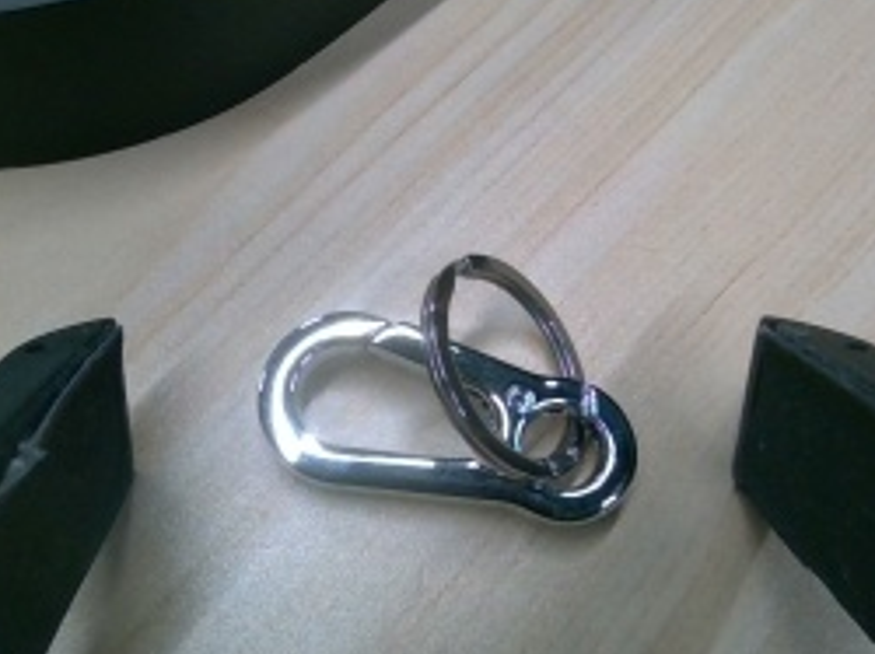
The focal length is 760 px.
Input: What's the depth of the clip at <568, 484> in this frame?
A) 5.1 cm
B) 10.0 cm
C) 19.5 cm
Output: B
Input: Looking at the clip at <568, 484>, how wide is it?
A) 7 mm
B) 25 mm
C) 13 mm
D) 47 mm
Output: D
